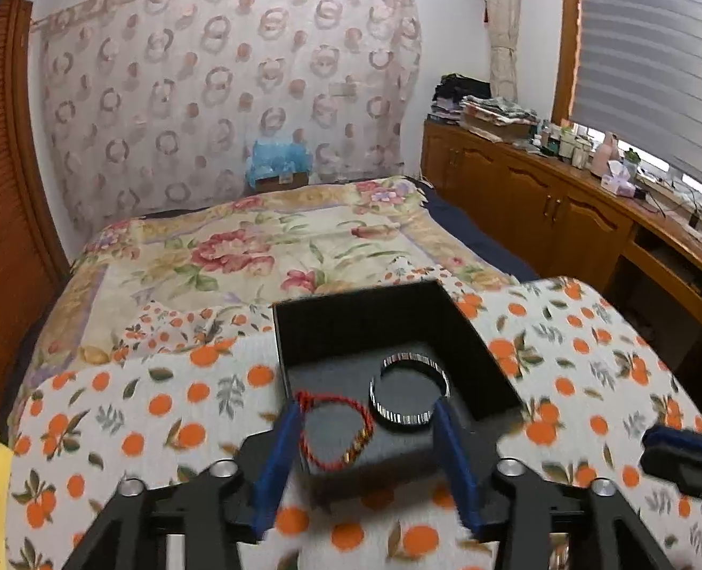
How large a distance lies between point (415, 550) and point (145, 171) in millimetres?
2087

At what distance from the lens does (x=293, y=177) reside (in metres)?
1.804

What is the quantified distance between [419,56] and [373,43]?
31.8 cm

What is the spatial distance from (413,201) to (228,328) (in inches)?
36.64

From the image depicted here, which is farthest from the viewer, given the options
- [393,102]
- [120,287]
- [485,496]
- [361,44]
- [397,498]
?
[393,102]

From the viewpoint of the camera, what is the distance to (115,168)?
1.480 m

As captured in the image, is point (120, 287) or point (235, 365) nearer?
point (235, 365)

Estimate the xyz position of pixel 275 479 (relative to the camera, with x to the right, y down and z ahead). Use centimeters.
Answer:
(-2.1, 5.0, 7.4)

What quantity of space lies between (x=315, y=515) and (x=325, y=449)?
0.151ft

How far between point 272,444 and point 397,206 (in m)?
1.237

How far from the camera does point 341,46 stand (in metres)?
1.569

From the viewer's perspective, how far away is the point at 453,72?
71.33 inches

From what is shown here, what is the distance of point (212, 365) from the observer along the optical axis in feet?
0.815

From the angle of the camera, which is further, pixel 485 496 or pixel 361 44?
pixel 361 44

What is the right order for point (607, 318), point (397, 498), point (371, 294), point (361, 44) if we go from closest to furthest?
point (397, 498) < point (371, 294) < point (607, 318) < point (361, 44)

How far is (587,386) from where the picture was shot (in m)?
0.231

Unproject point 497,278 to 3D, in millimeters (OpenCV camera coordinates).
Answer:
(410, -26, 859)

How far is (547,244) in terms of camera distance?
1.309 metres

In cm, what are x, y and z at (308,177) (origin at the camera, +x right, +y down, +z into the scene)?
(-25.4, -64.3, 186.5)

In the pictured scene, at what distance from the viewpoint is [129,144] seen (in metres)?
1.447

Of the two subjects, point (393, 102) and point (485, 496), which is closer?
point (485, 496)

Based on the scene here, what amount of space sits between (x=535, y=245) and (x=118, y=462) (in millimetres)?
1640

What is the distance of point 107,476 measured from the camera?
0.522 ft
